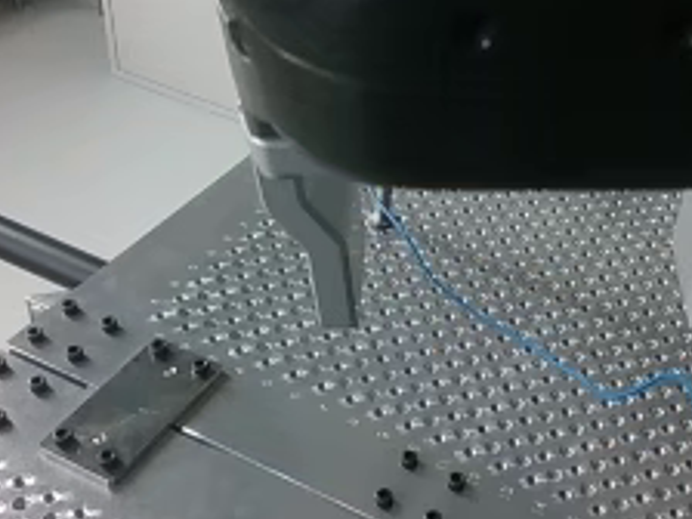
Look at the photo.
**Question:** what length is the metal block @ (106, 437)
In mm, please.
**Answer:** 93 millimetres, roughly.

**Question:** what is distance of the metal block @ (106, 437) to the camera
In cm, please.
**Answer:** Estimated at 52.0 centimetres.

